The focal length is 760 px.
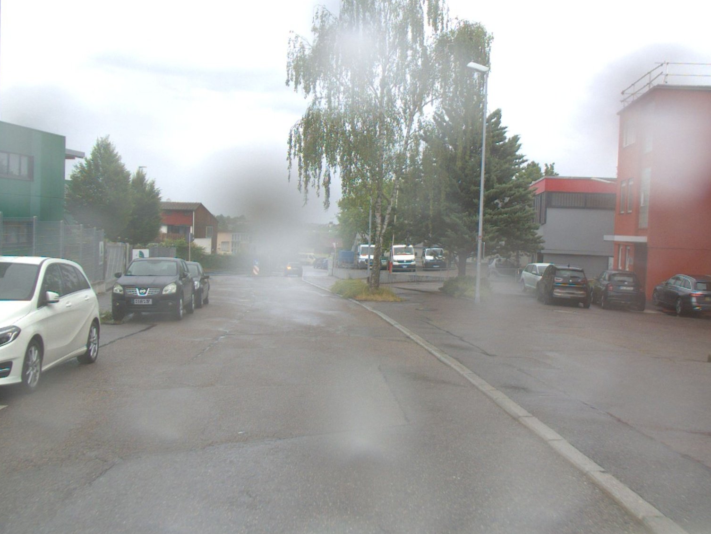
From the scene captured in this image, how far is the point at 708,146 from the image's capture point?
3450 cm

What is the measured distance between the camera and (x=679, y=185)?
3477 centimetres

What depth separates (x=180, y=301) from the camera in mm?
19900

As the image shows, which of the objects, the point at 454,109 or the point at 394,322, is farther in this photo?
the point at 454,109

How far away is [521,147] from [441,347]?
23.4 meters

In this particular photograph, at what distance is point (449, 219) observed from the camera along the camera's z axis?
32190 mm

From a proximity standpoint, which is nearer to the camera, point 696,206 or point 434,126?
point 434,126

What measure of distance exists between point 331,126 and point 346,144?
2.17m

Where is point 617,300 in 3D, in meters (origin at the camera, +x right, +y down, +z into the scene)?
(10.51, 1.29, 30.44)

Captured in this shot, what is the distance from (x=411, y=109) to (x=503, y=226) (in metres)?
6.12

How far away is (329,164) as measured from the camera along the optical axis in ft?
108

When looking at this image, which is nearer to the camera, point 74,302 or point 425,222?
point 74,302

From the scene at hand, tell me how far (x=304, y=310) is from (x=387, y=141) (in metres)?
9.10

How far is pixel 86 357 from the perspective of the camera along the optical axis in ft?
37.7

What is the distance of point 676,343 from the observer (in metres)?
17.4

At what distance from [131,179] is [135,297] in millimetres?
33056

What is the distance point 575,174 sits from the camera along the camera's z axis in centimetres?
4790

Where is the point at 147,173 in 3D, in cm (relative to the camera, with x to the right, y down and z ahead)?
(-1643, -705, 6040)

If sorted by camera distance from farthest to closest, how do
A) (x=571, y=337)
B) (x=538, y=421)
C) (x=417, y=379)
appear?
(x=571, y=337) → (x=417, y=379) → (x=538, y=421)

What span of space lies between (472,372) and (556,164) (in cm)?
7136

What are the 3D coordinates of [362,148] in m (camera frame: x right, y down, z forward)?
(0.27, -4.43, 29.95)

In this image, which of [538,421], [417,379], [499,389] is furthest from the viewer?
[417,379]

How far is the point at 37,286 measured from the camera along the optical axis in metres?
9.61
